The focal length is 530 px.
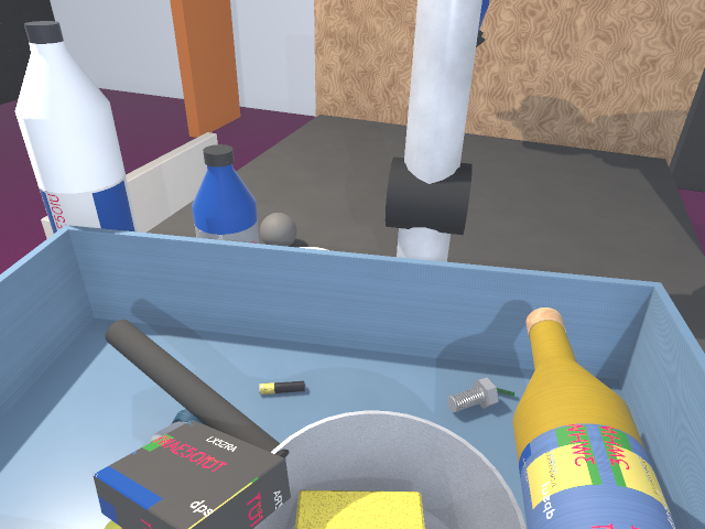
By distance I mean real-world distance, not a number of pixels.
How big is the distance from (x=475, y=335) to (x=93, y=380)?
39.1 cm

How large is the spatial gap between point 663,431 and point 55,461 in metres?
0.515

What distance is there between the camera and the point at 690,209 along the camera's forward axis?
2471 millimetres

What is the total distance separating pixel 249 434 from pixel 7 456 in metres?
0.251

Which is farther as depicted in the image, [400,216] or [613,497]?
[400,216]

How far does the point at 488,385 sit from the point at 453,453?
147 millimetres

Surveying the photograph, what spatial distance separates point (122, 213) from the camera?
23.37 inches

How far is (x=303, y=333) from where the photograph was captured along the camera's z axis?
0.582 meters

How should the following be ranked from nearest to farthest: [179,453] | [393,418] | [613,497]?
[613,497]
[179,453]
[393,418]

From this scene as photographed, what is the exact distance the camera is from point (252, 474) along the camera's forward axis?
0.293m

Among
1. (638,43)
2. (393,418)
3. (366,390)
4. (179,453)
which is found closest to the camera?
(179,453)

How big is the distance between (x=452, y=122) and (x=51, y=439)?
0.477 m

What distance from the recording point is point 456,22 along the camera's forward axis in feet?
1.602

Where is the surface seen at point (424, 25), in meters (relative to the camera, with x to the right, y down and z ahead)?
(0.068, -0.225, 0.500)

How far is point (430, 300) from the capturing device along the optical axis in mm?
534

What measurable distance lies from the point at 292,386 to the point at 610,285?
317 mm

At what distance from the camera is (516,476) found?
448 mm

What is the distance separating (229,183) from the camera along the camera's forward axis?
54.6cm

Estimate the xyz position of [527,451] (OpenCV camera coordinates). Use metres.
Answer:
(0.108, 0.115, 0.326)

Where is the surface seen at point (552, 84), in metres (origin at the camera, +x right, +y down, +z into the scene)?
(0.425, -0.383, 1.125)

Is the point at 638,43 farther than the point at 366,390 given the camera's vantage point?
Yes

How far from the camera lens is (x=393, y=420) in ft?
1.253

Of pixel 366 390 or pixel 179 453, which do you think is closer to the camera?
pixel 179 453
